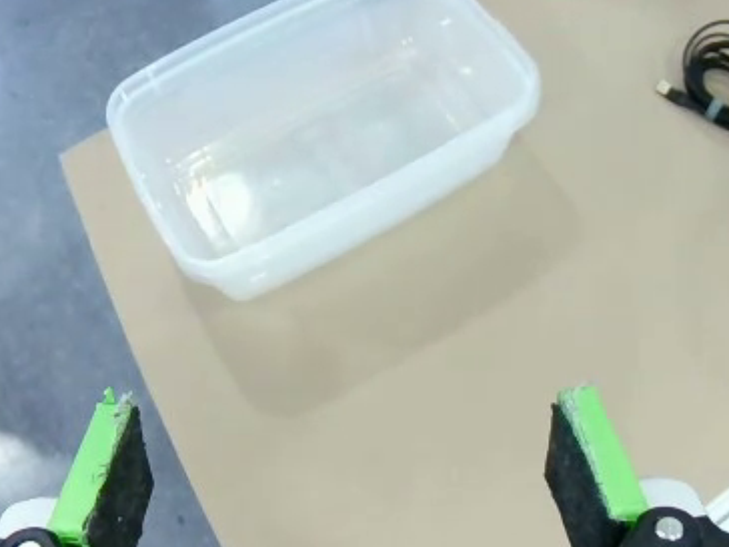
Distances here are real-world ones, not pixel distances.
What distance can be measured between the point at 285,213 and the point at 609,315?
0.301 m

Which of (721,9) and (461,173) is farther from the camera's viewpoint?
(721,9)

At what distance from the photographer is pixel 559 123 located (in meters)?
0.686

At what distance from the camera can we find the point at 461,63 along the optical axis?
658mm

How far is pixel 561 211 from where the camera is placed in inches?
25.55

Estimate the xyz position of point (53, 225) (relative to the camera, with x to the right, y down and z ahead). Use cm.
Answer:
(-76.5, -11.1, 167.5)

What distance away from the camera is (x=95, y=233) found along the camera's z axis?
0.661 metres

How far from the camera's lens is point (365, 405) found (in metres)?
0.588

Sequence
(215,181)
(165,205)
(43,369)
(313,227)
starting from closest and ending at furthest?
(313,227)
(165,205)
(215,181)
(43,369)

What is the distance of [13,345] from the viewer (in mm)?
1558

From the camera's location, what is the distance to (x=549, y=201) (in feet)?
2.143

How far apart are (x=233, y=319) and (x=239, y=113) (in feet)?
0.646

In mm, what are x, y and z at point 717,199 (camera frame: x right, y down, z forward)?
(343, -67, 646)

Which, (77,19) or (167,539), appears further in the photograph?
(77,19)

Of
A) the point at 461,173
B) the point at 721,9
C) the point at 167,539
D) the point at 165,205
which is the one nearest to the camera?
the point at 165,205

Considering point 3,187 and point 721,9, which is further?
point 3,187

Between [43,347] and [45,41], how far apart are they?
3.098ft

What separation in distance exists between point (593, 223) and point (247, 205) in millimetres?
317

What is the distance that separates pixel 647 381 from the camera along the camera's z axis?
1.913 ft

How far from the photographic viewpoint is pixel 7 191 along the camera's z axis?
5.640 ft

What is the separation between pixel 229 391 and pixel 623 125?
453mm

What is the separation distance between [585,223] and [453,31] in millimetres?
215

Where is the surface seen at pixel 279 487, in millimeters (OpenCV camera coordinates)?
(-67, 172, 563)
